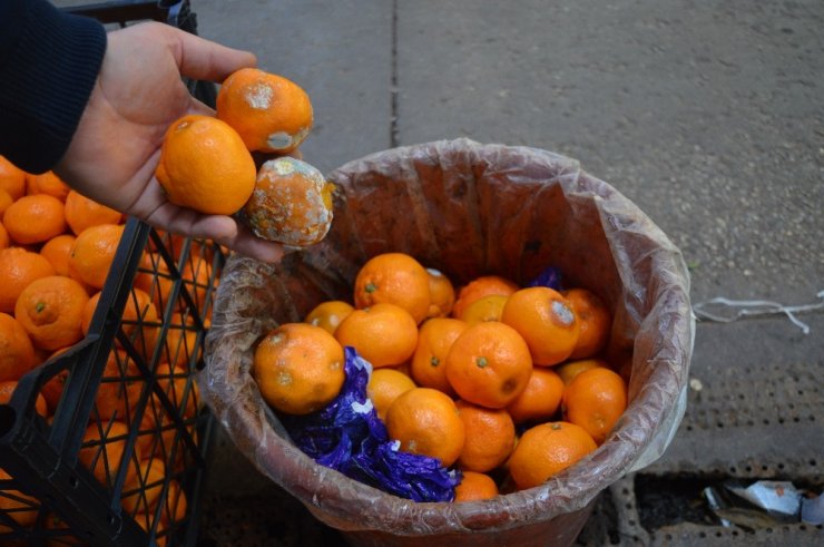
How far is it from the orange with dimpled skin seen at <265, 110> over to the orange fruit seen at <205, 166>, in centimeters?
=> roughly 6.0 cm
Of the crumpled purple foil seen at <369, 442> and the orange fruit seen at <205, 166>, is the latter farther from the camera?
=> no
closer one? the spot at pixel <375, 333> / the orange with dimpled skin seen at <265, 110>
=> the orange with dimpled skin seen at <265, 110>
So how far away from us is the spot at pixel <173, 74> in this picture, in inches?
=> roughly 25.5 in
